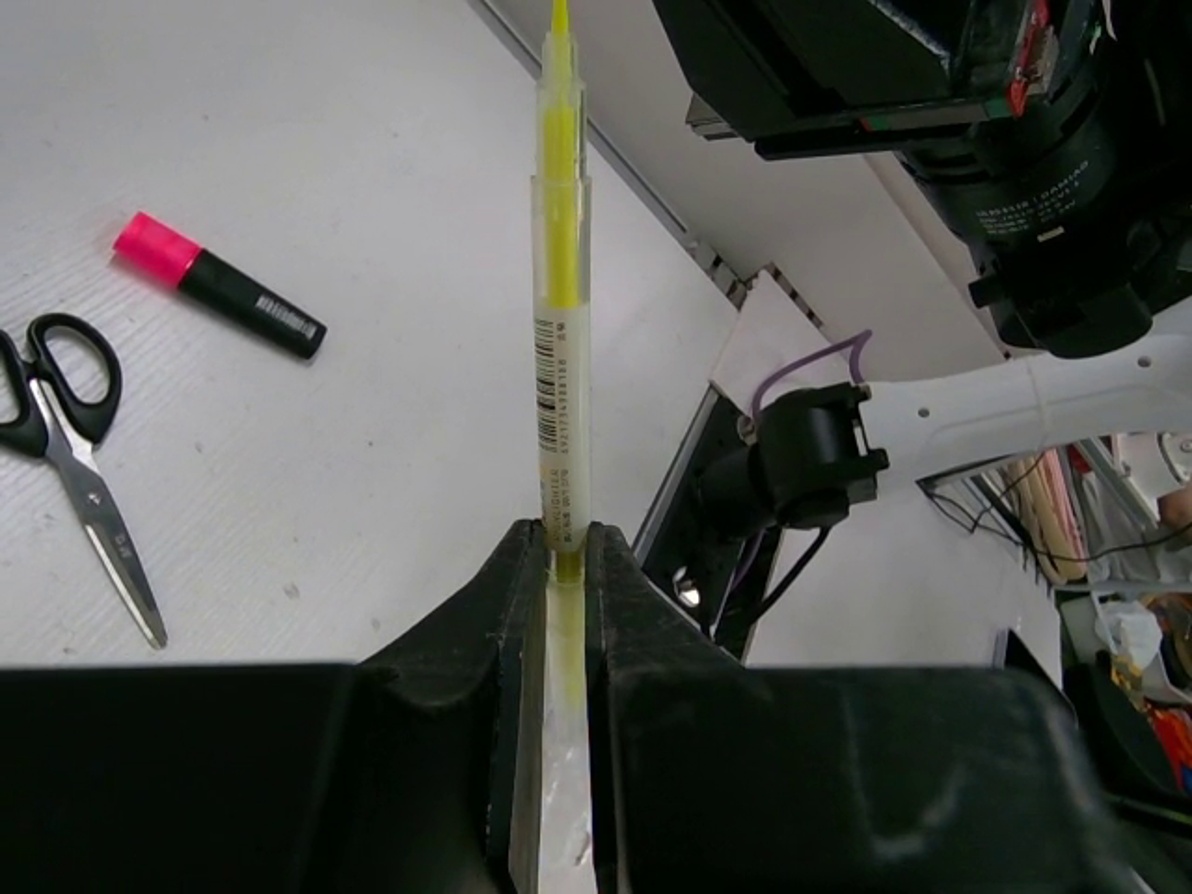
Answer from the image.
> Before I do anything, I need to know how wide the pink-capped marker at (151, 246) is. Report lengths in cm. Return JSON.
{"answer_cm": 2.3}
